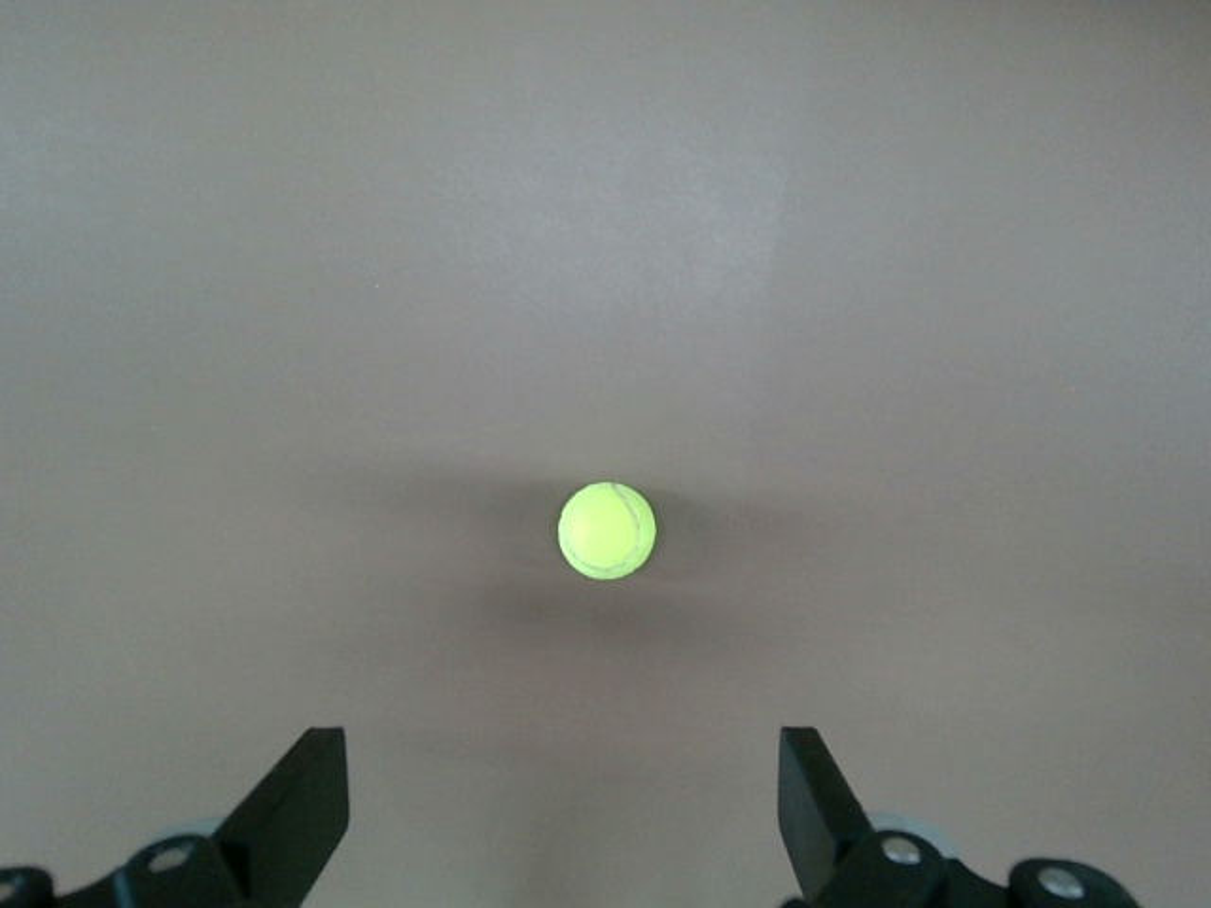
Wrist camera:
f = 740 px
Looking at the yellow-green tennis ball, how wide is it? -> 0.065 metres.
Say the depth of the yellow-green tennis ball. -> 0.482 metres.
